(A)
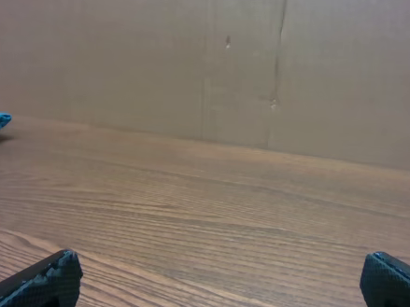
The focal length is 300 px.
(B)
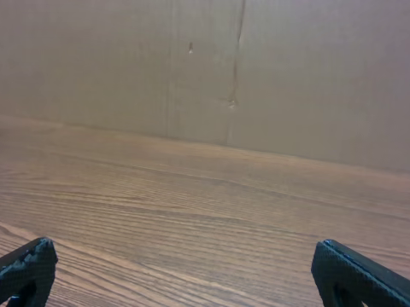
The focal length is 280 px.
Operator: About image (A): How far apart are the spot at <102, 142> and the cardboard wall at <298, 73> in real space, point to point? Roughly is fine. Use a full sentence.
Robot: The distance of the spot at <102, 142> from the cardboard wall at <298, 73> is about 0.43 meters.
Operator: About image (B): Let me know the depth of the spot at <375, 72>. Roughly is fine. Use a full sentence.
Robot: The z-distance from the camera to the spot at <375, 72> is 0.52 meters.
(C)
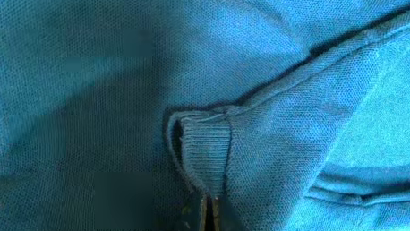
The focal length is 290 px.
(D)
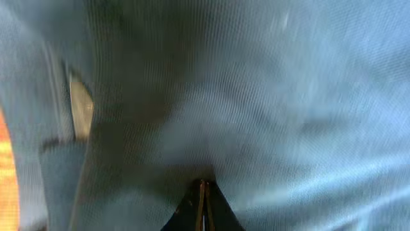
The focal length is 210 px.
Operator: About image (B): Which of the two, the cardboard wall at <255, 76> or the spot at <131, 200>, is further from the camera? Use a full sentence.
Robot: Of the cardboard wall at <255, 76> and the spot at <131, 200>, the camera is farther from the cardboard wall at <255, 76>.
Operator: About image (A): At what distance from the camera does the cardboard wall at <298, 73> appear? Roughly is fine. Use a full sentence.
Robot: From the look of it, the cardboard wall at <298, 73> is 0.56 meters from the camera.
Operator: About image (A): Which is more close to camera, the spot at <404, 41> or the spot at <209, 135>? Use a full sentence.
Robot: From the camera's viewpoint, the closer of the spot at <404, 41> and the spot at <209, 135> is the spot at <404, 41>.
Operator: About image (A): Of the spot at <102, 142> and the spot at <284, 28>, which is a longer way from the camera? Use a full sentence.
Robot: Comparing the spot at <102, 142> with the spot at <284, 28>, the object at greater depth is the spot at <102, 142>.
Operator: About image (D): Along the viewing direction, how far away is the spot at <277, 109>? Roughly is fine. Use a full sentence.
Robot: The depth of the spot at <277, 109> is 0.10 meters.
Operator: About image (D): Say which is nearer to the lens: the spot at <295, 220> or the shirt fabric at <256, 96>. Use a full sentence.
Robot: Between the spot at <295, 220> and the shirt fabric at <256, 96>, the lens is nearest to the shirt fabric at <256, 96>.
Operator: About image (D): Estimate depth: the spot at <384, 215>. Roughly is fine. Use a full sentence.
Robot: The distance from the camera to the spot at <384, 215> is 0.13 meters.
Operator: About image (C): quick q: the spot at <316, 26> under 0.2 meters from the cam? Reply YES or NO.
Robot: YES.
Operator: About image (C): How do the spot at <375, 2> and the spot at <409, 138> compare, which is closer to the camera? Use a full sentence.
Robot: In the depth comparison of the spot at <375, 2> and the spot at <409, 138>, the closer one is the spot at <375, 2>.
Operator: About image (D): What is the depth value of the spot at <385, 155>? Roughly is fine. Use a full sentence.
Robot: Looking through the camera, the spot at <385, 155> is about 0.11 meters away.
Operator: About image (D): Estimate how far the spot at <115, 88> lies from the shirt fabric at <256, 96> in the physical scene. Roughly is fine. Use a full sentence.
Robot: The spot at <115, 88> lies at a distance from the shirt fabric at <256, 96> of about 0.07 meters.
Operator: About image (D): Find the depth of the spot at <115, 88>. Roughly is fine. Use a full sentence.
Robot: Measured from the camera, the spot at <115, 88> is 0.10 meters away.
